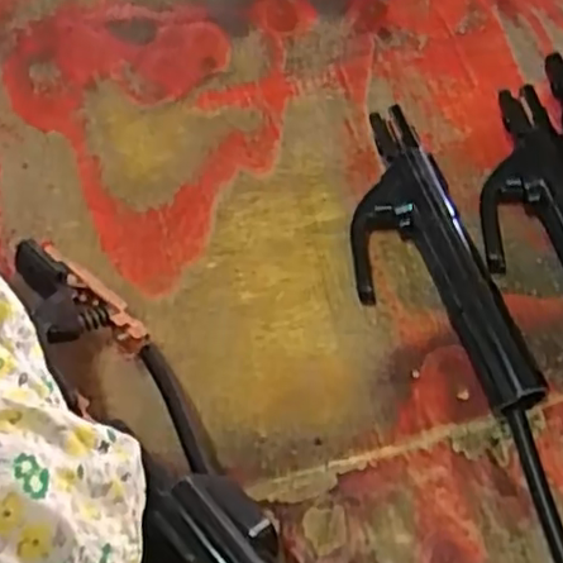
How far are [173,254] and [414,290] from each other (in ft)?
0.452

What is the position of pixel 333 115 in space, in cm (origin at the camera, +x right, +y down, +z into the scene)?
(3.4, -10.9, 47.1)

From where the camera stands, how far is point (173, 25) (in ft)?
1.747

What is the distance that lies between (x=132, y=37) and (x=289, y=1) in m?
0.117

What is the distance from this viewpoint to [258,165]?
45.7 centimetres

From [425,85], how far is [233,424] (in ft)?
0.807

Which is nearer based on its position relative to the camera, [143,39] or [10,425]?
[10,425]

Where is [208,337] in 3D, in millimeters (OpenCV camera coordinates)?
(-37, 27, 405)

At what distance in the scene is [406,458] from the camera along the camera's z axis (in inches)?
14.36

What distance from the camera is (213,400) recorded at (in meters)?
0.392

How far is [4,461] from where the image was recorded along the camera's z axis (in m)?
0.275

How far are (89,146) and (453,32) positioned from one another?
25.9 centimetres

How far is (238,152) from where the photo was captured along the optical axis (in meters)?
0.464

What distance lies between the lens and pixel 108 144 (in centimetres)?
47.2

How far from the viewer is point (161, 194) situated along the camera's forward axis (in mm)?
452

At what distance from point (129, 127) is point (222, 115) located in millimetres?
59

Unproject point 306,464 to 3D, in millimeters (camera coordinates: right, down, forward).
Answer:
(14, 85, 370)

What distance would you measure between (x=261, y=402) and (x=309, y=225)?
0.105m

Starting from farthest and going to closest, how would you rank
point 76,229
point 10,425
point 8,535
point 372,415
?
point 76,229 > point 372,415 > point 10,425 > point 8,535

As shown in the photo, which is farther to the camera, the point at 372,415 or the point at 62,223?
the point at 62,223

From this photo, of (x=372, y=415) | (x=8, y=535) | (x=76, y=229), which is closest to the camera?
(x=8, y=535)

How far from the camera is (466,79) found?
0.464 metres

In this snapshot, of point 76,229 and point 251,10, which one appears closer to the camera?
point 76,229
